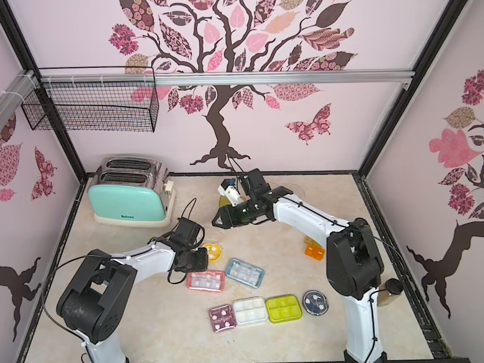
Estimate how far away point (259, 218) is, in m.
1.10
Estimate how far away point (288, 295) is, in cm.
89.7
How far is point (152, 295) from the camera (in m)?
0.92
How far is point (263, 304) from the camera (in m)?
0.87
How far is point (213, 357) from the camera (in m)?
0.80
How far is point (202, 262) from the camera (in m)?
0.85
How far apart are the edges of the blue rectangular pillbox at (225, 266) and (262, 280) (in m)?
0.12
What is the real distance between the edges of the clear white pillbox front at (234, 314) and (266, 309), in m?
0.10
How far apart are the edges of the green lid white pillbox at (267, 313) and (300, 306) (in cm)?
10.1
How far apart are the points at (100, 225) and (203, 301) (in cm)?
46.6
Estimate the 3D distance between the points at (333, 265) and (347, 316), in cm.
14.8
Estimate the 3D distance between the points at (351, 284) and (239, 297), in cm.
41.5
